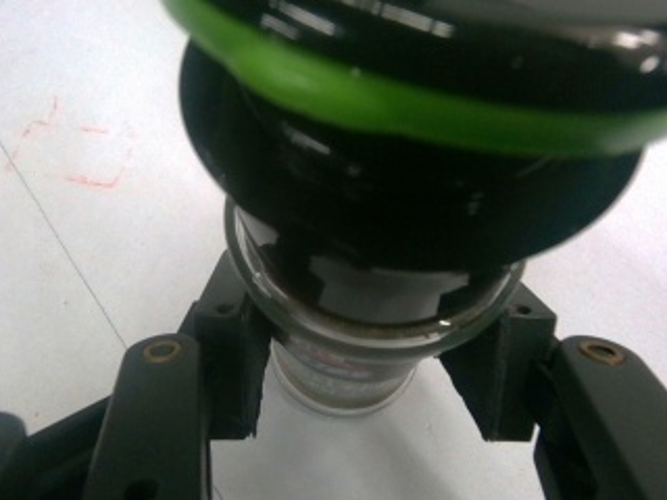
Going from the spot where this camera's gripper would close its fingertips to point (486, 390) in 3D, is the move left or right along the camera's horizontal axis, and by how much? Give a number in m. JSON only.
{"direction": "right", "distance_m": 0.022}

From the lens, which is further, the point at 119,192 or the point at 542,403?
the point at 119,192

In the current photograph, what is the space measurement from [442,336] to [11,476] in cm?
5.5

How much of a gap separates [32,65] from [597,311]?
22.7cm

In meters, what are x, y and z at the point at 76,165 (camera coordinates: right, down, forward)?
(-0.093, -0.030, 0.158)

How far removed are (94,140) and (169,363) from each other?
133 millimetres

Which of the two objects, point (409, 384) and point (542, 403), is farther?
point (409, 384)

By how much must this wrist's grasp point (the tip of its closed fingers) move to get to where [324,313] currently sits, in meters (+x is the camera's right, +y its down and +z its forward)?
(-0.005, 0.002, -0.050)

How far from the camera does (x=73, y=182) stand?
155mm

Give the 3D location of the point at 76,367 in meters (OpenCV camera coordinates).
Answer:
(-0.075, 0.034, 0.127)

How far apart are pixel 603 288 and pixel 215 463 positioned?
127 mm

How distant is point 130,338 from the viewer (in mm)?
132

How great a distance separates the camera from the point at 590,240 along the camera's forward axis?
15.3 cm

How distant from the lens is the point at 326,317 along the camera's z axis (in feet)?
0.207

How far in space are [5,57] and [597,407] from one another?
0.231 meters

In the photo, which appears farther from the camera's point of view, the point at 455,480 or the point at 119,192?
the point at 119,192

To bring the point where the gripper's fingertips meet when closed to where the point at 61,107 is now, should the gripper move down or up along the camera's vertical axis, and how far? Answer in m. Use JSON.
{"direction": "up", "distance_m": 0.062}

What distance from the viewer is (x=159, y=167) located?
0.159m

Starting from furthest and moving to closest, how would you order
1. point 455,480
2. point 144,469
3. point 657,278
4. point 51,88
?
point 51,88, point 657,278, point 455,480, point 144,469

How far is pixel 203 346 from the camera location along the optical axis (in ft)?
0.233

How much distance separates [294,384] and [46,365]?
0.250 feet

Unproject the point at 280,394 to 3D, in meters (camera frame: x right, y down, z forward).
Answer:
(-0.014, 0.038, 0.118)

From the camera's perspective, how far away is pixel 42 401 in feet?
0.403

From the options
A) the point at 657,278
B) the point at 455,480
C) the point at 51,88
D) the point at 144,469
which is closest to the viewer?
the point at 144,469

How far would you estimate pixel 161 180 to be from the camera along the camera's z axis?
0.513 feet

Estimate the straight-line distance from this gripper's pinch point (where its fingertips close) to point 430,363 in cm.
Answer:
3.8

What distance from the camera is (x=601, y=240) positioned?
0.153m
